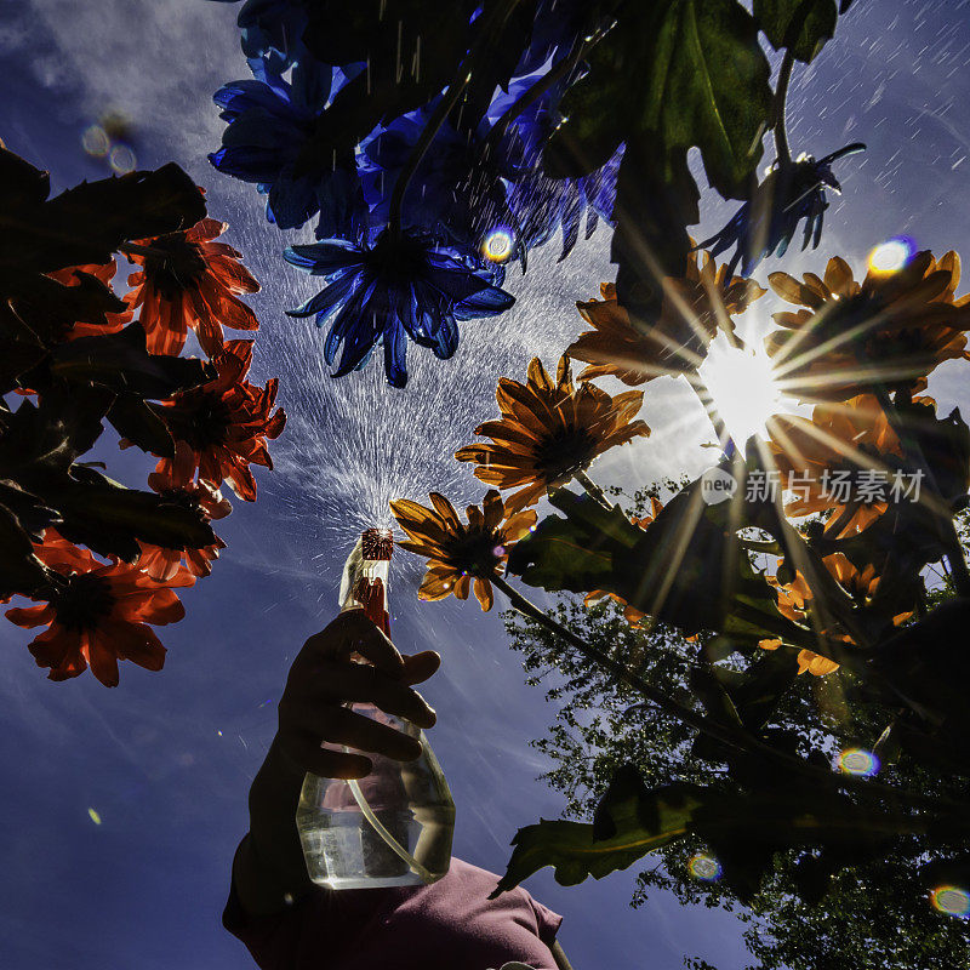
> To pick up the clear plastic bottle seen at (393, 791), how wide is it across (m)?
0.090
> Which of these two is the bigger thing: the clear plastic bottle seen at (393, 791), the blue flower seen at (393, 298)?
clear plastic bottle
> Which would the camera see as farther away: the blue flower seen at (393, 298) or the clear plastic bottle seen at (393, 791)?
clear plastic bottle
